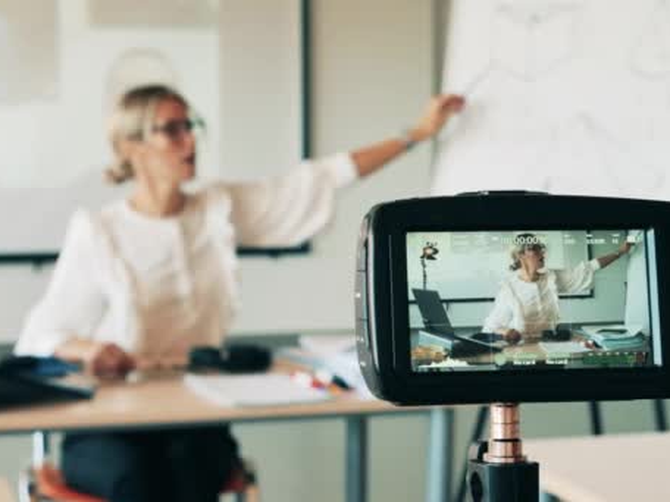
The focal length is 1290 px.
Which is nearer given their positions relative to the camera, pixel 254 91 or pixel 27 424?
pixel 27 424

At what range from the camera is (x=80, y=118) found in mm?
3356

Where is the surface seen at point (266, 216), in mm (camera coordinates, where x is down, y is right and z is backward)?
(-79, -156, -2961)

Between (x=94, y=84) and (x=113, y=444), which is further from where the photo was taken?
(x=94, y=84)

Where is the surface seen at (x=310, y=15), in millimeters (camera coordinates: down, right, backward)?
(-634, -65, -3480)

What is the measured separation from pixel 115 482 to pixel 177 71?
1.37 meters

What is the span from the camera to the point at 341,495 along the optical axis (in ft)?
12.1

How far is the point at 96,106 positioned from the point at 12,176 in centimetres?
28

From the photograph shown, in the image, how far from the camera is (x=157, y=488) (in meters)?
2.44

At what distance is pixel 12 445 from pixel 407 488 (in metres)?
1.13

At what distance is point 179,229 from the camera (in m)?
2.77

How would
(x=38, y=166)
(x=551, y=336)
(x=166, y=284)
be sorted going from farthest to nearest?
(x=38, y=166)
(x=166, y=284)
(x=551, y=336)

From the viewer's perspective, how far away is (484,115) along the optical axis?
2.94m

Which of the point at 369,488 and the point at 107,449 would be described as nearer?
the point at 107,449

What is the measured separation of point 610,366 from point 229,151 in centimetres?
263

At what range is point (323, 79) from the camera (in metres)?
3.51

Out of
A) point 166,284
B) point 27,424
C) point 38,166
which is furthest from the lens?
point 38,166

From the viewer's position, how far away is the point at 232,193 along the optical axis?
2.91 meters

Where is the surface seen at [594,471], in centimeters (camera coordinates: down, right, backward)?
(28, 33, -167)

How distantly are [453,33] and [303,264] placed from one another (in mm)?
797

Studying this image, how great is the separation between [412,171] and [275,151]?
1.31ft

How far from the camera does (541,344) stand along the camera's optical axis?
2.90ft

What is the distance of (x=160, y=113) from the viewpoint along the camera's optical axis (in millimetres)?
2777
